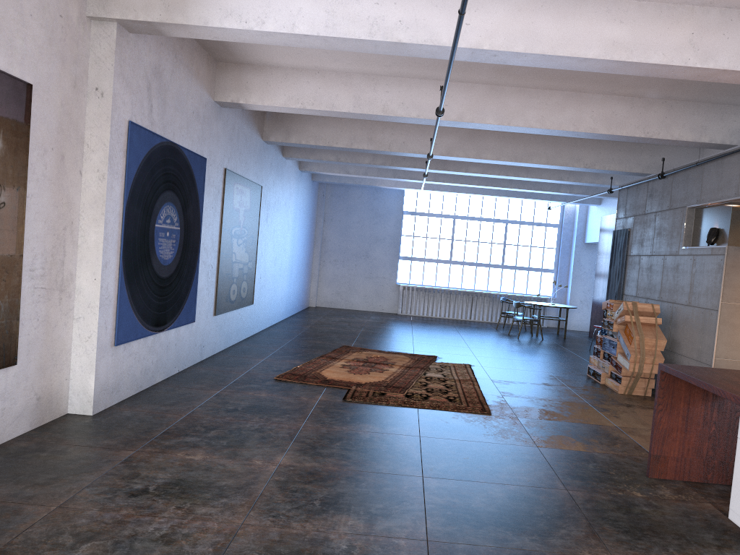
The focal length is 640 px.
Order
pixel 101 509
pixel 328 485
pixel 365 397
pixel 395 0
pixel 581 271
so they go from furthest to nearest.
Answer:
pixel 581 271, pixel 365 397, pixel 395 0, pixel 328 485, pixel 101 509

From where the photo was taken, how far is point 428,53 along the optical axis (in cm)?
567

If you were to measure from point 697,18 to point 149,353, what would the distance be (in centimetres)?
619

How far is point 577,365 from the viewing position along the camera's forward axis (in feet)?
37.6

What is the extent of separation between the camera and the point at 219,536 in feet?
11.8

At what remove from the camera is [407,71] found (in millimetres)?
7984

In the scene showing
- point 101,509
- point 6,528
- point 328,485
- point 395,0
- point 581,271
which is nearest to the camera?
point 6,528

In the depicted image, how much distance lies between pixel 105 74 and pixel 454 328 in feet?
37.5

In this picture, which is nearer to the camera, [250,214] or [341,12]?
[341,12]

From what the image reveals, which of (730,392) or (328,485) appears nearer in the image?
(730,392)

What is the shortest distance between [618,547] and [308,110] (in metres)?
6.48

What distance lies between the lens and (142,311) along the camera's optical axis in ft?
21.7

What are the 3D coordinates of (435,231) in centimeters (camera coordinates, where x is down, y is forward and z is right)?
(-175, 1867, 111)

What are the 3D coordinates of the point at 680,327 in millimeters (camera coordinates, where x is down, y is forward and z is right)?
(509, 8990, 3978)

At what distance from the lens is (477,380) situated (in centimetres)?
911

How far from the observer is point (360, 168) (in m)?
15.0

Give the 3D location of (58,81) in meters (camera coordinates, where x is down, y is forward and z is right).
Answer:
(-1.69, 5.14, -2.72)

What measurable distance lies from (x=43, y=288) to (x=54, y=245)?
0.38 m

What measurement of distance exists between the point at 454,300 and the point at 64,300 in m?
13.7

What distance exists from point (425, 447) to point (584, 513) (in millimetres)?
1617

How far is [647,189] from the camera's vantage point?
10.7 metres

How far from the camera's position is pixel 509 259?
736 inches

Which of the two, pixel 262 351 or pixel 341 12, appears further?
pixel 262 351
